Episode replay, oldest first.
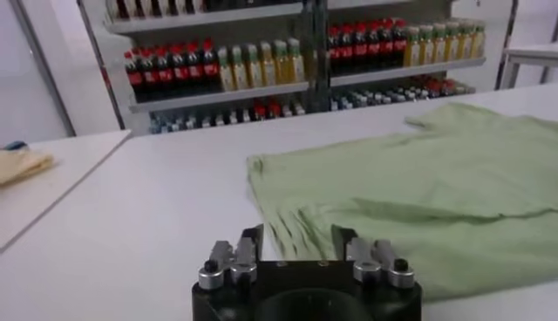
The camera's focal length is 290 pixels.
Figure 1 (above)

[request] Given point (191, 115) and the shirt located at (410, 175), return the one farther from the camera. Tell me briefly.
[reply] Point (191, 115) is the farther one.
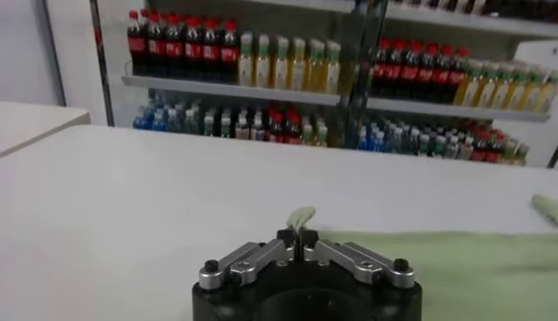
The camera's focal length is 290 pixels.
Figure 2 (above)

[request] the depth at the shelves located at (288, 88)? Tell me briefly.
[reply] Approximately 1212 millimetres.
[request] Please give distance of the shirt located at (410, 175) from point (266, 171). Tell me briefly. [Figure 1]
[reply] Estimated: 209 millimetres.
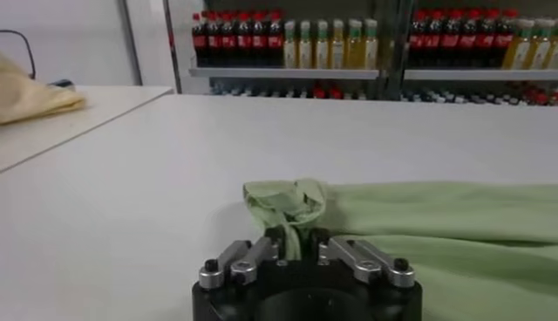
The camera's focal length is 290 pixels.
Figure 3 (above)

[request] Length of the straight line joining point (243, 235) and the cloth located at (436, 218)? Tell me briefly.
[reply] Looks like 171 millimetres.
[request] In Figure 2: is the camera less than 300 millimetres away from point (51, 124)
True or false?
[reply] false
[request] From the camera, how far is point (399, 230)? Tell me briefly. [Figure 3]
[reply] Roughly 248 millimetres.
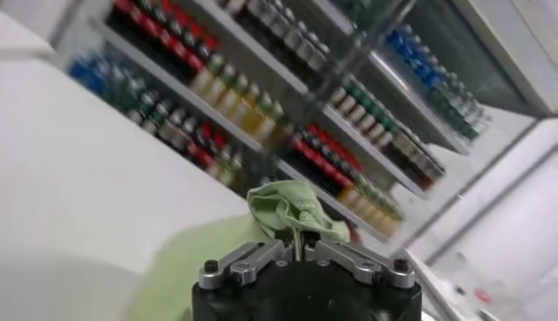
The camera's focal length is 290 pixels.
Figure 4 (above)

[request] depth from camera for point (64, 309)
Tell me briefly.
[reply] The camera is 229 millimetres from point (64, 309).
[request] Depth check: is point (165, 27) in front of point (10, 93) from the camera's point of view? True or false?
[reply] false
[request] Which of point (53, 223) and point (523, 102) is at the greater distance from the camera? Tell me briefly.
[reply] My answer is point (523, 102).
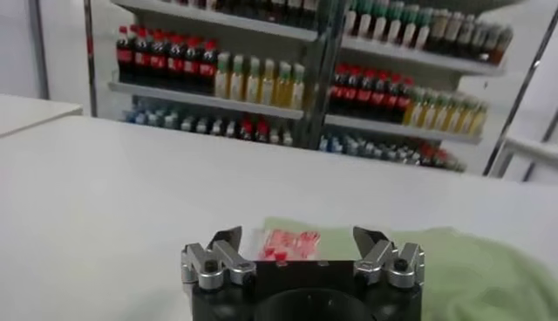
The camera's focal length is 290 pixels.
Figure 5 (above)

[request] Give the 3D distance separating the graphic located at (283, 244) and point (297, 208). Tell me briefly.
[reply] I get 97 millimetres.
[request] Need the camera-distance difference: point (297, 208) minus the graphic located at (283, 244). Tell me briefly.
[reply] That's about 92 millimetres.
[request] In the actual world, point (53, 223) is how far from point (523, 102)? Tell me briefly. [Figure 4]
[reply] It comes to 2019 millimetres.
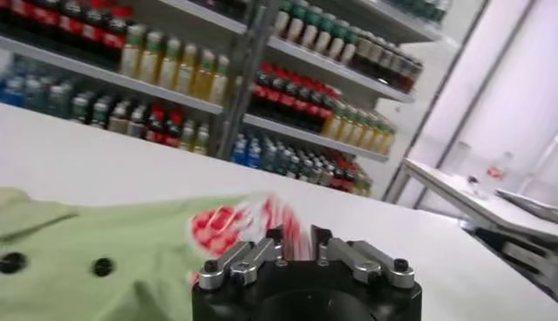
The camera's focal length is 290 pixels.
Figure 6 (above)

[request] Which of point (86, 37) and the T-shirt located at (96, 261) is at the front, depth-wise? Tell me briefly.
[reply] The closer one is the T-shirt located at (96, 261).
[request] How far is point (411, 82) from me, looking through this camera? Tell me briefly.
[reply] 1549 millimetres or so.
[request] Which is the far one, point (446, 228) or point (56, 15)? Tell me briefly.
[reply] It would be point (56, 15).
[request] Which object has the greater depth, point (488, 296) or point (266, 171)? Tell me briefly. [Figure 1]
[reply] Point (266, 171) is deeper.
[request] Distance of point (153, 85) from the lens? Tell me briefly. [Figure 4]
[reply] Close to 1458 millimetres.
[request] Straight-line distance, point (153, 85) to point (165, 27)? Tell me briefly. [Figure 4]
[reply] About 345 millimetres apart.
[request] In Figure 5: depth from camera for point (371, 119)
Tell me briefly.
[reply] About 1430 millimetres.
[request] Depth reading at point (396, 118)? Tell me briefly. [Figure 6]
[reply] About 1683 millimetres.
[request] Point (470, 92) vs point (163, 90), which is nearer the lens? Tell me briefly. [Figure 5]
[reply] Point (163, 90) is closest.
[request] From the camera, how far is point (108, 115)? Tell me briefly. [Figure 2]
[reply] It's about 1109 millimetres away.
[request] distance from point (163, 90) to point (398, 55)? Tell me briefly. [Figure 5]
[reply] Close to 1092 millimetres.
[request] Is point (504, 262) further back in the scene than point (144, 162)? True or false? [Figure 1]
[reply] false
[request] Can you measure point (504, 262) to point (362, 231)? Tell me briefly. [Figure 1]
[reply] 123 millimetres
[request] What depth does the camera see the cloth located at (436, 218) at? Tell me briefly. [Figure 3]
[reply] Somewhere near 254 millimetres.
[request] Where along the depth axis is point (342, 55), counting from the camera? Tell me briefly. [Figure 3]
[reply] The camera is 1289 millimetres from point (342, 55).
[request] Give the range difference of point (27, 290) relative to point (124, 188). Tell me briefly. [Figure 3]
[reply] That's about -108 millimetres.
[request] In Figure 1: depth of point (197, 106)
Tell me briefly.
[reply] It's roughly 1659 millimetres from the lens.
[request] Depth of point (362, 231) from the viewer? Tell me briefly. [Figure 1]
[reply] Around 301 millimetres.
